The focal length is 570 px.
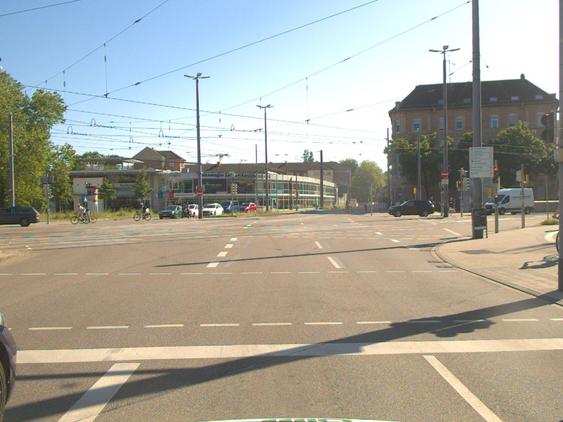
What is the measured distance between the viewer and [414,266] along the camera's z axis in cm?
1485

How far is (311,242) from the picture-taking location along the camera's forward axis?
74.2ft

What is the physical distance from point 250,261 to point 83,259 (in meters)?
4.79

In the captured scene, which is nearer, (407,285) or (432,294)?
(432,294)

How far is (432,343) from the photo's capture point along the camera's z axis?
6.57 m

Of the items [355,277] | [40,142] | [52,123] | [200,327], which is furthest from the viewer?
[52,123]

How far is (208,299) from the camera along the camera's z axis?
934 cm

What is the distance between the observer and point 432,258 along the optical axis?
669 inches

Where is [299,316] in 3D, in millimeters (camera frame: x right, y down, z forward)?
(256, 1409, 7978)

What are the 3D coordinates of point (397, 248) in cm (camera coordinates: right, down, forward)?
(408, 127, 2004)

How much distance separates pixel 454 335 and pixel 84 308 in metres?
5.30

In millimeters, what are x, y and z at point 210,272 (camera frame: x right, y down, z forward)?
(-1666, 1378, 13403)

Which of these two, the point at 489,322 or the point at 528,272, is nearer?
the point at 489,322

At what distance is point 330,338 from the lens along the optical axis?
6.78m

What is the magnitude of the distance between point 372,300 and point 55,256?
11189 mm

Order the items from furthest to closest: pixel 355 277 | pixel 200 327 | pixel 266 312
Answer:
1. pixel 355 277
2. pixel 266 312
3. pixel 200 327

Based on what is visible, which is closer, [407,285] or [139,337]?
[139,337]

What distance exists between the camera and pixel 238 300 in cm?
929

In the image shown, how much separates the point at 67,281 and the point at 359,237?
15.8 meters

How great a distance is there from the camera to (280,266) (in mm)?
14743

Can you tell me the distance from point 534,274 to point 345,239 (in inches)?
471

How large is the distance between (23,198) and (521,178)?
221 feet

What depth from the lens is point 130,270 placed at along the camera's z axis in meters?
13.7
